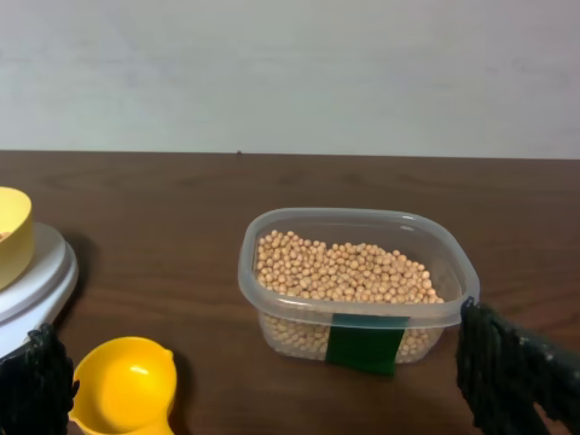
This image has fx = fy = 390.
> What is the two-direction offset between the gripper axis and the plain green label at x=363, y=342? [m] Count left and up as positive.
[-0.072, -0.108]
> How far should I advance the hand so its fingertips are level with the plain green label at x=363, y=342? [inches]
4.9
